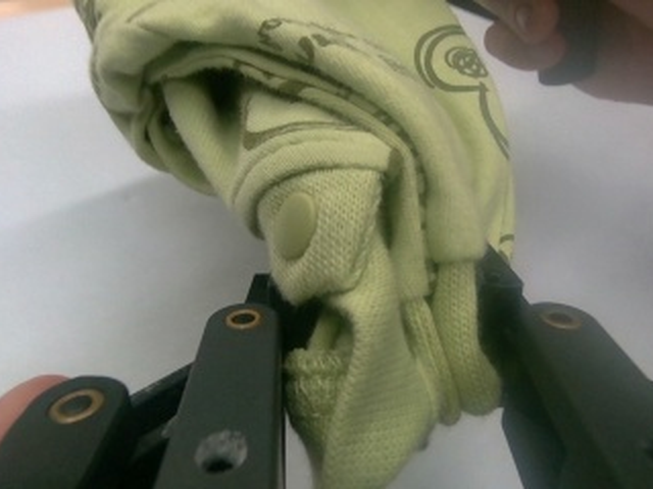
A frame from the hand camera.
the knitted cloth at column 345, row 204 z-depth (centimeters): 7.3
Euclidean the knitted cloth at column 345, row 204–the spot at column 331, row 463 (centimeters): 4.1
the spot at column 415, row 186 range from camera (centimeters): 7.8
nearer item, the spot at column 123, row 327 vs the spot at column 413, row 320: spot at column 413, row 320
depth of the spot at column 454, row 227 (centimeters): 7.9
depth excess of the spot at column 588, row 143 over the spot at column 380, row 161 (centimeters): 21.8
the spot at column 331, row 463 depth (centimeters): 7.0
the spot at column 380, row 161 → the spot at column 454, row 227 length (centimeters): 1.8
